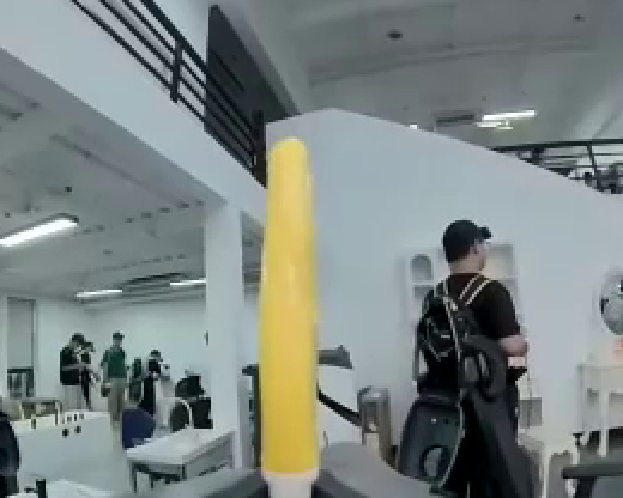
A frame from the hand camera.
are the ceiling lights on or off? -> they're on
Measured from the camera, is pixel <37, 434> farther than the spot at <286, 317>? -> yes
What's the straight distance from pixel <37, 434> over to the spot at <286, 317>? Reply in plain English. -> Roughly 15.9 feet.
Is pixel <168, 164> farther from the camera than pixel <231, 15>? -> no
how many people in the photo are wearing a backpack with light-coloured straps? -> just one
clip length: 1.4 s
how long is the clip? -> 1.4 seconds
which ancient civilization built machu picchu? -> the inca built it in the 15th century.
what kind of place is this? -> it's a big indoor room with white walls and an upper level with black railings.
